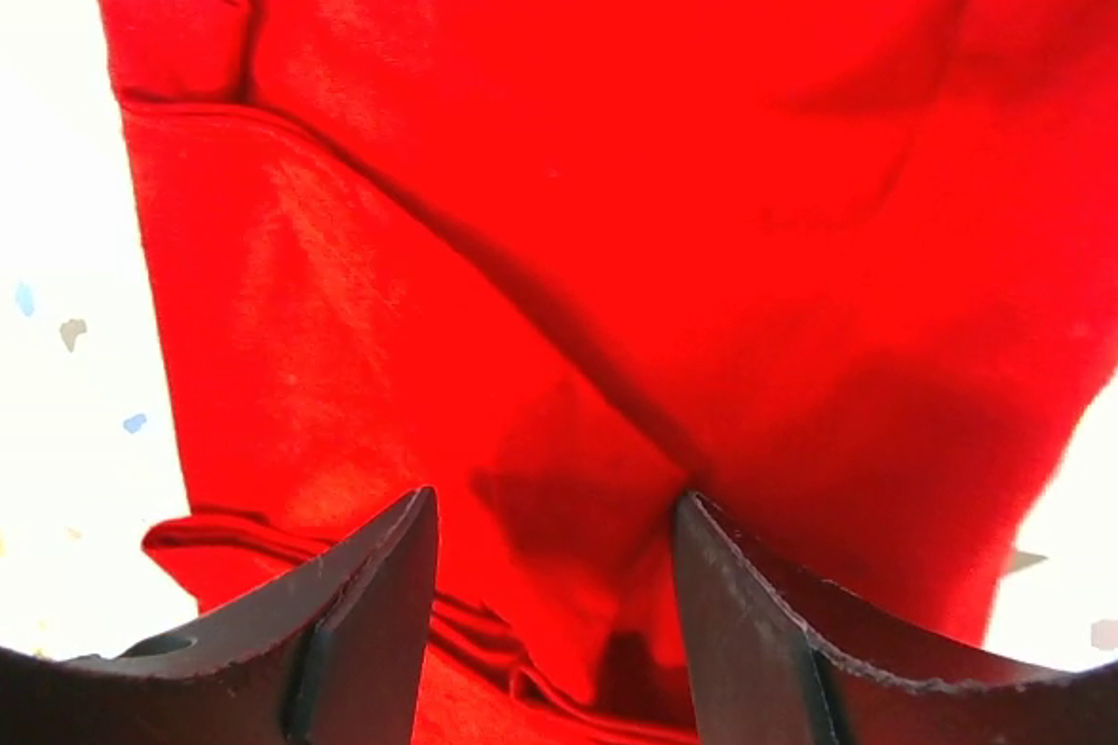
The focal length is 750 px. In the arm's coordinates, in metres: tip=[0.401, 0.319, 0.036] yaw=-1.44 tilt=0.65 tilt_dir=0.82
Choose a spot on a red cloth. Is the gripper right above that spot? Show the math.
Red cloth: pixel (563, 238)
Going straight down, the gripper lands at: (565, 493)
Error right in the image ≈ -0.002 m
Error up in the image ≈ 0.051 m
Image right, in the arm's axes = (cos(yaw), sin(yaw)) = (cos(-1.44), sin(-1.44)) = (0.130, -0.991)
Image up, in the arm's axes = (-sin(yaw), cos(yaw)) = (0.991, 0.130)
Move = error right · image right + error up · image up = -0.002 · (0.130, -0.991) + 0.051 · (0.991, 0.130) = (0.050, 0.009) m
New position = tip + move = (0.401, 0.319) + (0.050, 0.009) = (0.451, 0.328) m
Length of the move = √(0.050² + 0.009²) = 0.051 m
Lined up (within 0.02 m)? 0.051 ≥ 0.02, so no
